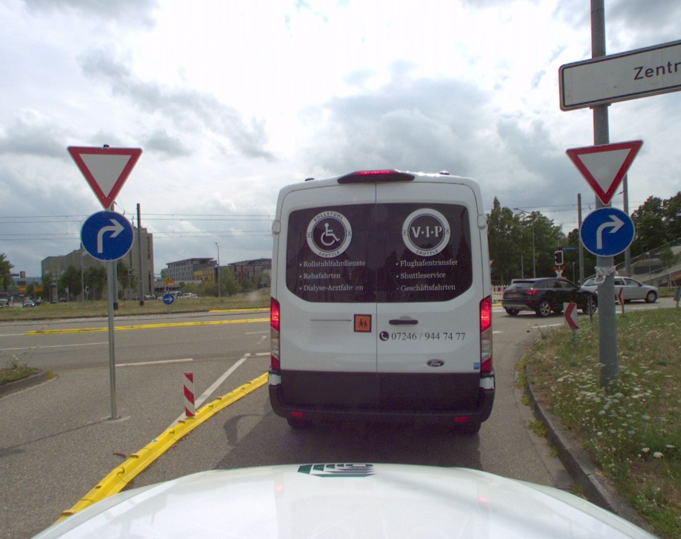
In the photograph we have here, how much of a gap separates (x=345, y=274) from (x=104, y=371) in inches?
257

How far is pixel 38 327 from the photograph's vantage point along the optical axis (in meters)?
18.7

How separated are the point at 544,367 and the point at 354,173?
4.69 m

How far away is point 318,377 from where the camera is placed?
13.1ft

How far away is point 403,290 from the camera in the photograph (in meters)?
3.91

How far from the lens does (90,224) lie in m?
5.39

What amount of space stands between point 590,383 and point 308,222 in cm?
356

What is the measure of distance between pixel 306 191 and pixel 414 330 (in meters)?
1.53

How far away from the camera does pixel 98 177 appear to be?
5.47 m

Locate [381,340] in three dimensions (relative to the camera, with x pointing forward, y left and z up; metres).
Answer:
(3.87, -0.34, -0.59)

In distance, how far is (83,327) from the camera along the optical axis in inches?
711

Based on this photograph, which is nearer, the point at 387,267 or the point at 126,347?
the point at 387,267

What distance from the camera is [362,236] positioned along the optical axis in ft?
13.2

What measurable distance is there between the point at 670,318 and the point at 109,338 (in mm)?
17211

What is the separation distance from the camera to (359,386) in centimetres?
383

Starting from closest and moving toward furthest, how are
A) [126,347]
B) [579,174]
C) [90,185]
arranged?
[90,185] < [579,174] < [126,347]

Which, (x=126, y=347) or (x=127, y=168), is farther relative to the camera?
(x=126, y=347)

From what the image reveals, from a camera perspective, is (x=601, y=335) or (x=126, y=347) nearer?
(x=601, y=335)

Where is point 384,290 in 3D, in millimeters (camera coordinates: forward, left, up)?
(3959, -374, -181)

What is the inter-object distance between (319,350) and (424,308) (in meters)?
0.97

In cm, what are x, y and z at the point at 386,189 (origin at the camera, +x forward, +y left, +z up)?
(404, -39, 68)

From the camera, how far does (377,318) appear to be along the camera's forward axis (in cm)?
390

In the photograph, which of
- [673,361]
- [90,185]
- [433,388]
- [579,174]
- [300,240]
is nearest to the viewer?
[433,388]
